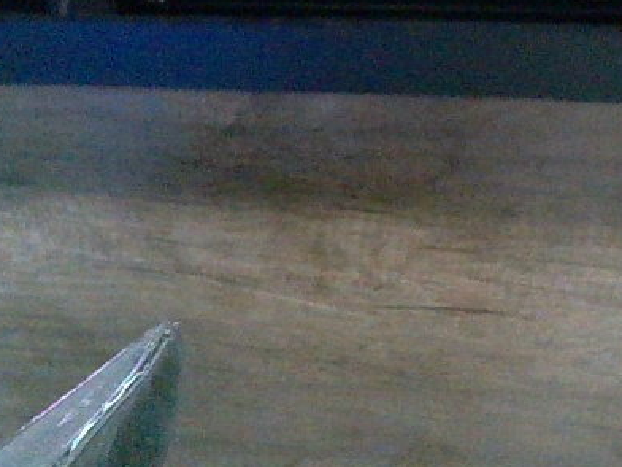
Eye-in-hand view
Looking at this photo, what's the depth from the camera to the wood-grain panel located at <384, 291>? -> 26.0 centimeters
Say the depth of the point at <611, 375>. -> 26.1 centimeters
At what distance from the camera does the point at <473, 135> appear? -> 21.6 centimeters
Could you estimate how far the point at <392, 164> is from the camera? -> 22.9 centimeters
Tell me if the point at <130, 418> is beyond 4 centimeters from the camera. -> yes
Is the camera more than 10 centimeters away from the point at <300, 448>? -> yes
